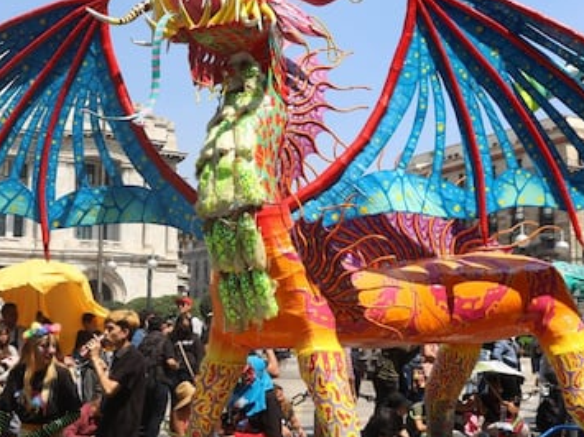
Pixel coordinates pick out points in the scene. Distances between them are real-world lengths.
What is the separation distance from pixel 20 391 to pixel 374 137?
3.21 metres

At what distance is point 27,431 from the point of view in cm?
563

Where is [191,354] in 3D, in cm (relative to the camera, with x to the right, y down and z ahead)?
(-105, 142, 873)

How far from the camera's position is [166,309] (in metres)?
34.7

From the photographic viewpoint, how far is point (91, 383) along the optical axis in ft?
32.1

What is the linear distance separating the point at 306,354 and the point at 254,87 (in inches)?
47.9

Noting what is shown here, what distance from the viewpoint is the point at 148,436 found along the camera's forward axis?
8901mm

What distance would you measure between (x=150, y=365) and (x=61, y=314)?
135 inches

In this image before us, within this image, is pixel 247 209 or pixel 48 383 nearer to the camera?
pixel 247 209

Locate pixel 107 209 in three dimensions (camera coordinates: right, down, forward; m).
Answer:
(-1.12, -0.06, 5.04)

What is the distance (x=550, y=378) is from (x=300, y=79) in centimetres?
753

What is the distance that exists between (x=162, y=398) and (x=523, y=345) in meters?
16.1

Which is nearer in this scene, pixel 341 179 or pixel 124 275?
pixel 341 179

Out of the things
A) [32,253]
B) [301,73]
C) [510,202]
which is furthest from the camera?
[32,253]

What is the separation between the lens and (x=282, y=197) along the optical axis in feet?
12.7

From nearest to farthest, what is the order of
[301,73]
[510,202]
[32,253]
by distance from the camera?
1. [301,73]
2. [510,202]
3. [32,253]

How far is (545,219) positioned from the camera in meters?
53.8

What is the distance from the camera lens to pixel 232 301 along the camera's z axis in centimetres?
376

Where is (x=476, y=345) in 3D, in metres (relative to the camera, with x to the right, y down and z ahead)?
(1.03, 0.72, 4.88)

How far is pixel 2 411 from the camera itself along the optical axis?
6166 millimetres

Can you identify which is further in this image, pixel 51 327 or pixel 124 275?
pixel 124 275

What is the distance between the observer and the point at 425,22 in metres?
4.56

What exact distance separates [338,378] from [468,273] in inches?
40.6
